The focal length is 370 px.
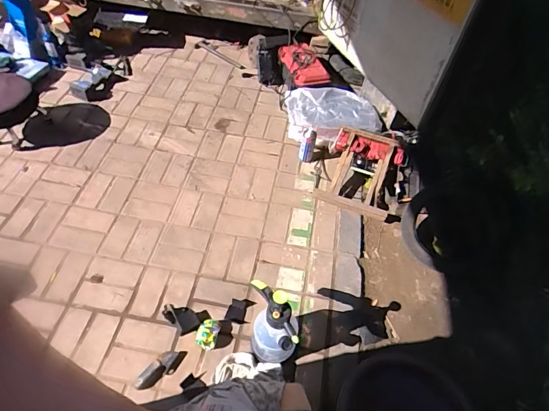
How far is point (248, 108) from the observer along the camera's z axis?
2.050 m

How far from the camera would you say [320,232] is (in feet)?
5.054

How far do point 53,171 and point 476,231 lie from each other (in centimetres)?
181.1

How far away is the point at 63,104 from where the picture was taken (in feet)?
6.350

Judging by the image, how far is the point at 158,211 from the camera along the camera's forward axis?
1.547m

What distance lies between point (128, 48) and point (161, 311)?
5.775 ft

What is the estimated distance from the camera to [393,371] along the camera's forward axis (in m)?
1.099

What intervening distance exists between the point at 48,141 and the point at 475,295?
193.3 centimetres

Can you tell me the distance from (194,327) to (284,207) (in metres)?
0.633

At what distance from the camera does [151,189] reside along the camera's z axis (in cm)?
162.2

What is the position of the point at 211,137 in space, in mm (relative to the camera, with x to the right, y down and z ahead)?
(-317, -344, 1875)

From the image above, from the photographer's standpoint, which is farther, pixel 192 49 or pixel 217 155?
pixel 192 49

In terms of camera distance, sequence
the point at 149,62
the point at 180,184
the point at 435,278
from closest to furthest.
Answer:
1. the point at 435,278
2. the point at 180,184
3. the point at 149,62

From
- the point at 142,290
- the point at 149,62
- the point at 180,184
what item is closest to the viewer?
the point at 142,290

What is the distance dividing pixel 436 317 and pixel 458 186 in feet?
1.611

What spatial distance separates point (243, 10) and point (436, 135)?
53.00 inches

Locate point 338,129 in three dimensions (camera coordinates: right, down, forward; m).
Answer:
(0.309, -0.368, 1.783)

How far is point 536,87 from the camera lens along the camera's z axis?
1.468 metres

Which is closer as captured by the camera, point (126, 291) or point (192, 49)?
point (126, 291)

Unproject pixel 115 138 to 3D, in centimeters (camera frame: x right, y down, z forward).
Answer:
(-77.4, -32.7, 179.9)

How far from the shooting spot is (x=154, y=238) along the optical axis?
144.7cm

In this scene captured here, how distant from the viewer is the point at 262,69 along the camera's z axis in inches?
88.00
